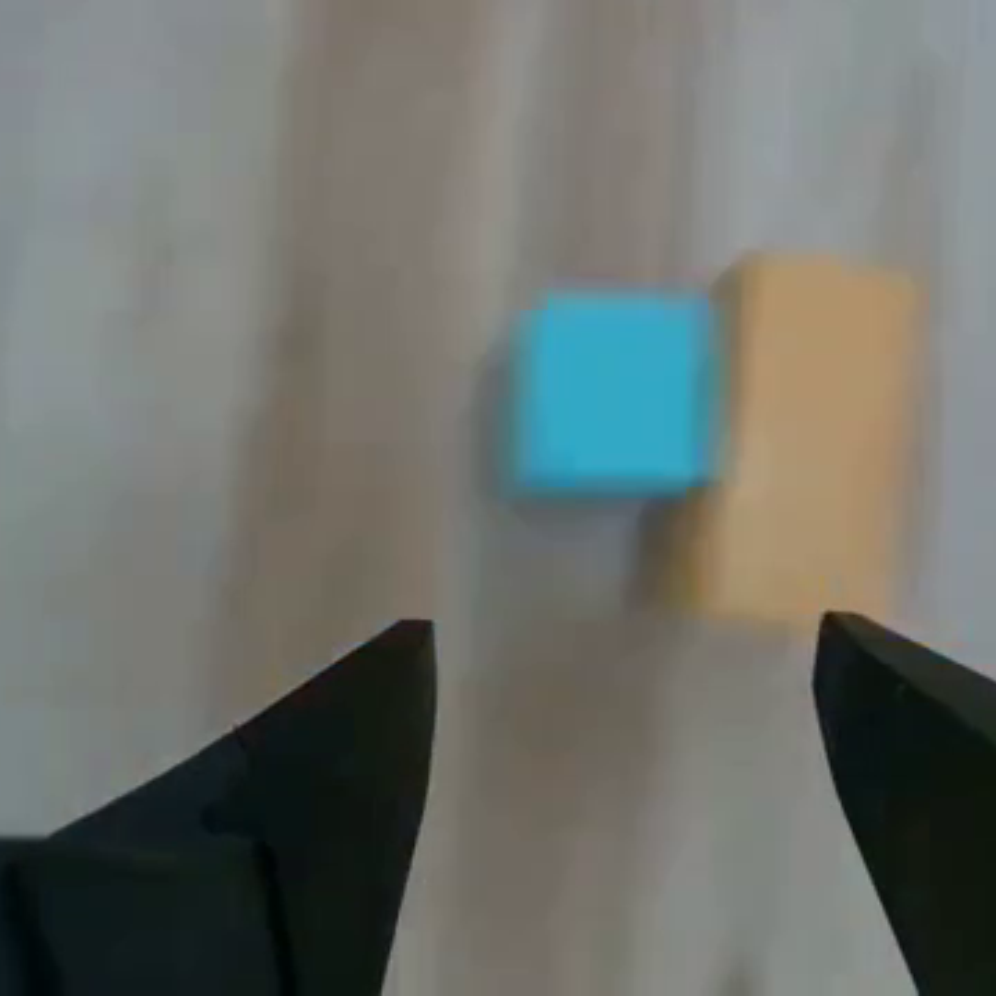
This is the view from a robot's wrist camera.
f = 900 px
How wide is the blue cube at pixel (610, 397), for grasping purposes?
It's about 3.3cm across.
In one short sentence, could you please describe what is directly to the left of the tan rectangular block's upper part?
A blue cube is directly to the left of the upper part of the tan block.
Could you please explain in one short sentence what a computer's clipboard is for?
The clipboard temporarily holds copied or cut data so that it can be pasted elsewhere.
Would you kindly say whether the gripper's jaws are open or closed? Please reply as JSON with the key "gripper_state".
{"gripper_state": "open"}
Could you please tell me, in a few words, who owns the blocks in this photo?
Can't tell from the photo.
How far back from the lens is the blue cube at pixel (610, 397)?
Roughly 13.8cm from the viewpoint.
